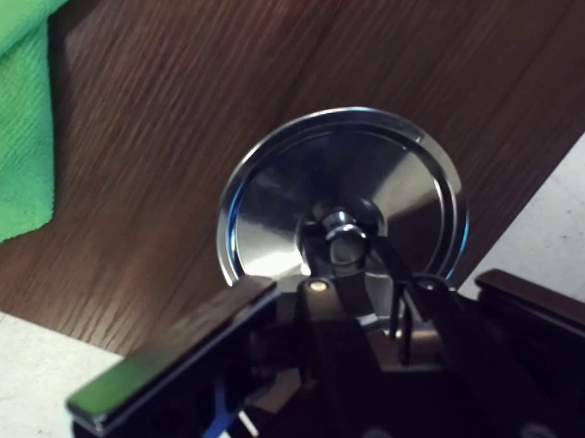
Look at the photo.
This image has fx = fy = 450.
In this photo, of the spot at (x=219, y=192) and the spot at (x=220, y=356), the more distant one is the spot at (x=219, y=192).
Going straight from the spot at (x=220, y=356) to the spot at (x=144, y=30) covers 0.144 m.
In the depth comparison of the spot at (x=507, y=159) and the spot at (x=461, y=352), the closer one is the spot at (x=461, y=352).
